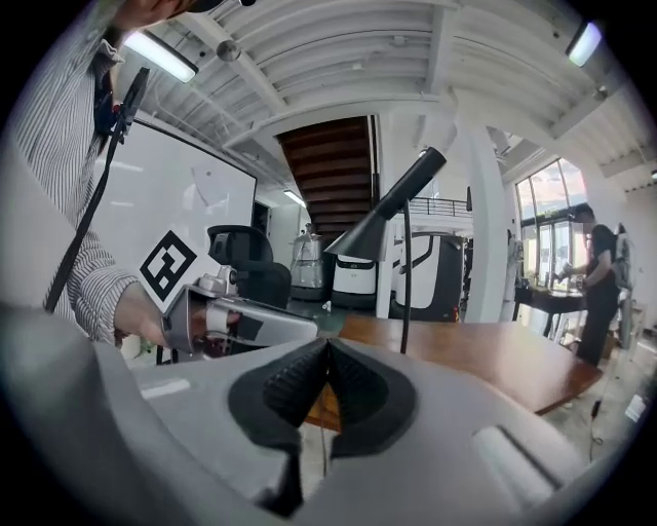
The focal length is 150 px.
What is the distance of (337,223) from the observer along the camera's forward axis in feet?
10.608

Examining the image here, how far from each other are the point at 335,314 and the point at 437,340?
1503mm

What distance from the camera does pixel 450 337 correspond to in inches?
20.58

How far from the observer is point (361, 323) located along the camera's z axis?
0.709 metres

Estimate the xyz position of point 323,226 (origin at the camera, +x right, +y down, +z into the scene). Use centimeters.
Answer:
(-13.1, -79.2, 342.2)

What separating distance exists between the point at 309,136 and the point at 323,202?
1.277 meters

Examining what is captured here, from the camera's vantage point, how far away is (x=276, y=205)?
4007 mm

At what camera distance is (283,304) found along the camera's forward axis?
610mm

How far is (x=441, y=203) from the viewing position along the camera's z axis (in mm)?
5938

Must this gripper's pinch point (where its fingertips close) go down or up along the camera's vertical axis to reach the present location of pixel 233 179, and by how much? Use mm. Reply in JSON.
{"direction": "up", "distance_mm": 683}

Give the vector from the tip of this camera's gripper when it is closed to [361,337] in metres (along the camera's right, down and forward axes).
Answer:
(0.136, 0.250, 0.471)

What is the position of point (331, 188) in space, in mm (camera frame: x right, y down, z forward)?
(23, -1272, 2541)

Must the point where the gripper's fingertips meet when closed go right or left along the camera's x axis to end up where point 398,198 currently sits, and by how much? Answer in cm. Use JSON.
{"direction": "right", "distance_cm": 13.8}

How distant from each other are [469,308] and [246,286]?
5.635 ft

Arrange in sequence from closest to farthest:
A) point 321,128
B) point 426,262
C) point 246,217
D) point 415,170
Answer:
1. point 415,170
2. point 246,217
3. point 426,262
4. point 321,128

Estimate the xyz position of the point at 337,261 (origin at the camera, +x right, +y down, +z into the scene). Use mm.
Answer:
(110, -4, 2269)

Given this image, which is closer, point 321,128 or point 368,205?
point 321,128

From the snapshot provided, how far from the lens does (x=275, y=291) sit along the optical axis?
22.86 inches

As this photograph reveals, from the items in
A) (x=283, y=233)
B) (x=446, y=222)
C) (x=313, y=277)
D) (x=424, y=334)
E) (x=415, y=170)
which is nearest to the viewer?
(x=415, y=170)

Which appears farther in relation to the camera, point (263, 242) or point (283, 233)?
point (283, 233)

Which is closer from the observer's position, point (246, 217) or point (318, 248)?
point (246, 217)

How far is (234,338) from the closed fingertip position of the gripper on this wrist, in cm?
9.0

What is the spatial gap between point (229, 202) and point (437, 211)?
7.716 m

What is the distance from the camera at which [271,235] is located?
4005 millimetres

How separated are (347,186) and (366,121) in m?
1.044

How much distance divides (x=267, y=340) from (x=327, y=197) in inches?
109.65

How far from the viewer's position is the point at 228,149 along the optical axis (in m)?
1.799
